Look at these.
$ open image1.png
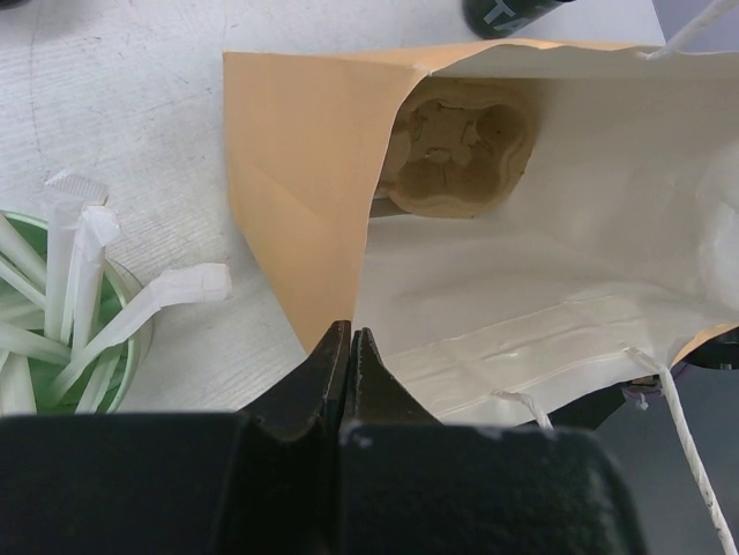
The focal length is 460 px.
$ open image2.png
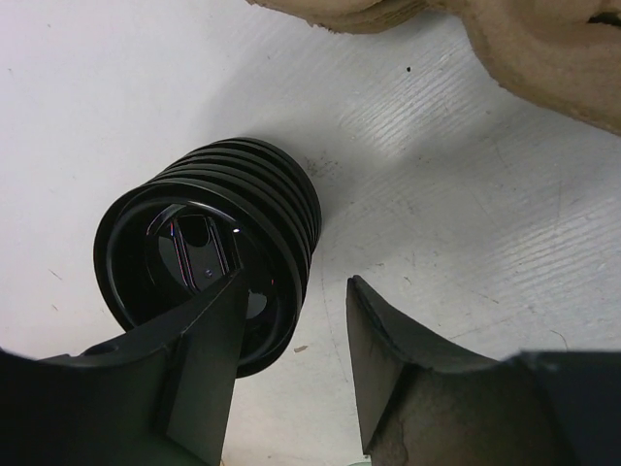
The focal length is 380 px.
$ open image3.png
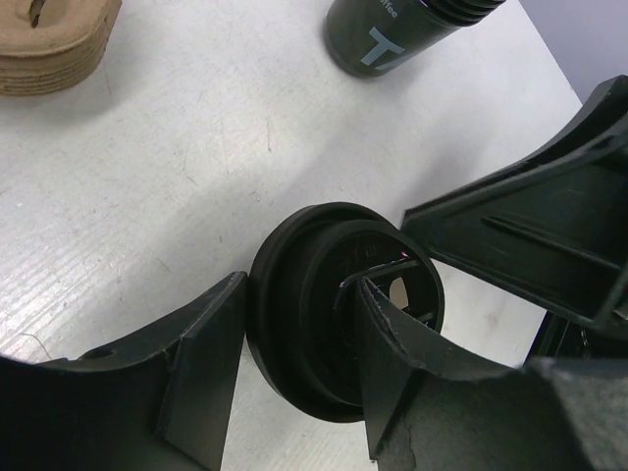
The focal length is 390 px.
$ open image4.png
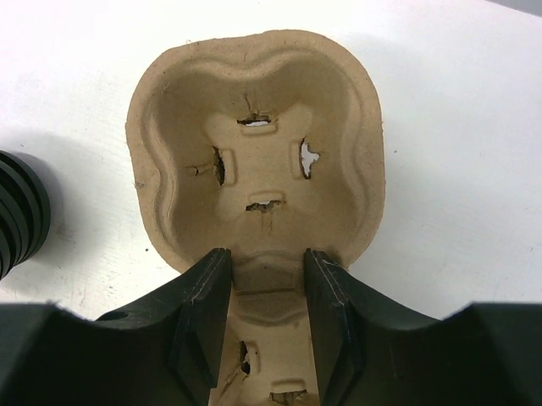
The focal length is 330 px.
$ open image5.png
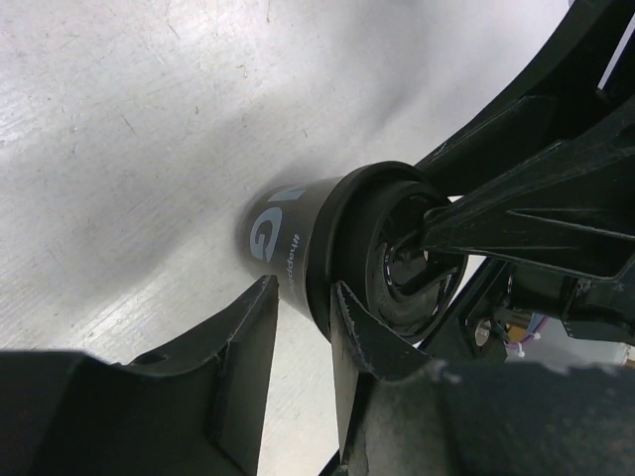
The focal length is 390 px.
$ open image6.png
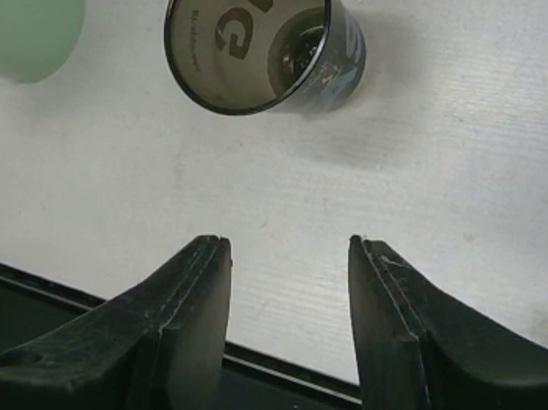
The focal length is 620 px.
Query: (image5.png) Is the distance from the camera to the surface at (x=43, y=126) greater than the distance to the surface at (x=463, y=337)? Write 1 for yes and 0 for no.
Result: 0
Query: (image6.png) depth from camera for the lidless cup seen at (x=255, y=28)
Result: The depth is 342 millimeters.
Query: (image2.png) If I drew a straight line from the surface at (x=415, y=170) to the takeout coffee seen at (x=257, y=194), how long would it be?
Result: 92 millimeters
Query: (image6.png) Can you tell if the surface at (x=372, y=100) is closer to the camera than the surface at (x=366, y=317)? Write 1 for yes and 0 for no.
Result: 0
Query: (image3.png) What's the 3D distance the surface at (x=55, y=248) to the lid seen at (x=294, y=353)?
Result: Close to 141 millimeters.
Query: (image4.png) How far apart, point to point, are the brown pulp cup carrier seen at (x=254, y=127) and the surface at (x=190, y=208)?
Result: Somewhere around 49 millimeters.
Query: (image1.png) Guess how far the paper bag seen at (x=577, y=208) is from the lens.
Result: That's 311 millimeters.
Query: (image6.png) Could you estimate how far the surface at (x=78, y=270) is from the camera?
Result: 448 millimeters.
